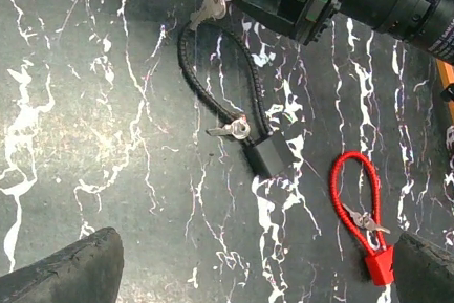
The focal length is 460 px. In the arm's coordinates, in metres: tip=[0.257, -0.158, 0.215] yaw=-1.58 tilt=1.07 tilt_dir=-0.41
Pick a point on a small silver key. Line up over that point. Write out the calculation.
Small silver key: pixel (236, 130)
Going straight down, the gripper lands at: (90, 228)
Offset right in the picture ≈ 0.111 m
Offset up in the picture ≈ 0.078 m
Picture right, in the arm's axes = (cos(yaw), sin(yaw)) = (cos(-1.58), sin(-1.58)) = (-0.009, -1.000)
Picture up, in the arm's axes = (-sin(yaw), cos(yaw)) = (1.000, -0.009)
Move = offset right × picture right + offset up × picture up = 0.111 × (-0.009, -1.000) + 0.078 × (1.000, -0.009) = (0.077, -0.112) m
Goal = tip + move = (0.257, -0.158) + (0.077, -0.112) = (0.334, -0.270) m
Distance to move = √(0.077² + (-0.112)²) = 0.136 m
Lined up to begin with (within 0.02 m)? 0.136 ≥ 0.02, so no
